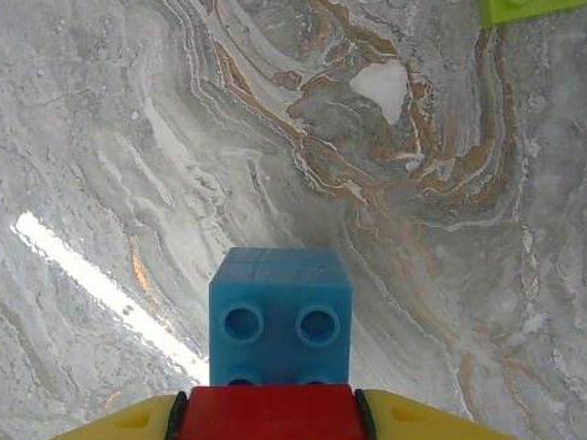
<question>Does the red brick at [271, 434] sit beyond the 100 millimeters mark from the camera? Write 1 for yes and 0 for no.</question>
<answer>0</answer>
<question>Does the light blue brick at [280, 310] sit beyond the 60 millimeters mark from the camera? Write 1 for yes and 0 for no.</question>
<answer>1</answer>
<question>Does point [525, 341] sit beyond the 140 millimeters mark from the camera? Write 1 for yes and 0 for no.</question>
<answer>1</answer>
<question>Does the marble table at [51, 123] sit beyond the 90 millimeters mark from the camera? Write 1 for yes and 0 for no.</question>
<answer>1</answer>
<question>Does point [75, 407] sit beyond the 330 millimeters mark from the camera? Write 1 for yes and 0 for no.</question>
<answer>0</answer>
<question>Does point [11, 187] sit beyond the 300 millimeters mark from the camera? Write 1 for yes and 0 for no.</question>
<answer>0</answer>
